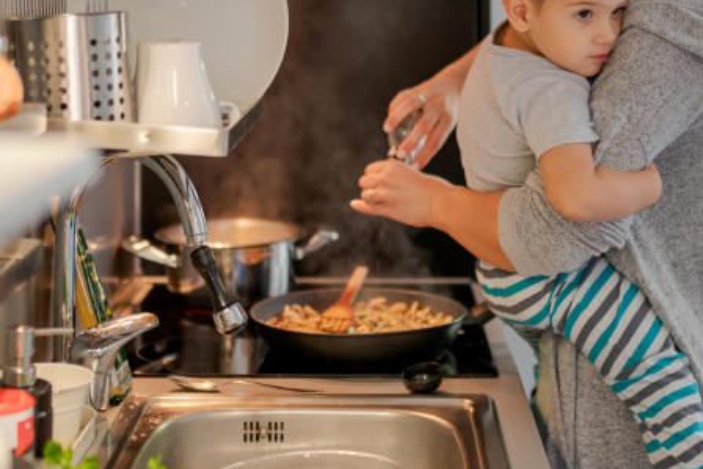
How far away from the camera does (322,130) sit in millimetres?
2634

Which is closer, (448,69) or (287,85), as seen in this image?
(448,69)

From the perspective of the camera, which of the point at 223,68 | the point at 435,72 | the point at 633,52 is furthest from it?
the point at 435,72

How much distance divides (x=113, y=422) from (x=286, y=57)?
1165 mm

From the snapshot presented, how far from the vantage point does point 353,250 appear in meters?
2.65

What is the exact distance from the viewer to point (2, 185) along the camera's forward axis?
489 mm

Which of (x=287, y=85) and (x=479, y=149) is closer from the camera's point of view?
(x=479, y=149)

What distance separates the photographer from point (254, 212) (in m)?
2.66

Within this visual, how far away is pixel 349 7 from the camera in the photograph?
2590 mm

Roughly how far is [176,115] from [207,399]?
1.32 ft

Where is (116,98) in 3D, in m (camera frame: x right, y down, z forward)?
(-0.28, -0.17, 1.58)

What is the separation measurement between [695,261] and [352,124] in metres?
1.12

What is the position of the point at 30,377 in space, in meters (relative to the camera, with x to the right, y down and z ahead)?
(-0.31, 0.14, 1.25)

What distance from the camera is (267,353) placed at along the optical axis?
2030 mm

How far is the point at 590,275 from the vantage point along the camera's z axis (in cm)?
163

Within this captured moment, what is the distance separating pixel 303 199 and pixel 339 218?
84 mm

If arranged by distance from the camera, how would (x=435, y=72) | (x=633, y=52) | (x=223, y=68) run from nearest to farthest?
(x=633, y=52), (x=223, y=68), (x=435, y=72)

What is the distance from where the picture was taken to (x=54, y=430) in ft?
4.52

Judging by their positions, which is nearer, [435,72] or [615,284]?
[615,284]

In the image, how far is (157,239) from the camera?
2.33 m

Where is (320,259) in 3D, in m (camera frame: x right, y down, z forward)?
(-0.06, 0.05, 2.65)

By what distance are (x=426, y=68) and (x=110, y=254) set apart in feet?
2.40

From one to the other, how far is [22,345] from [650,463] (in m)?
0.78
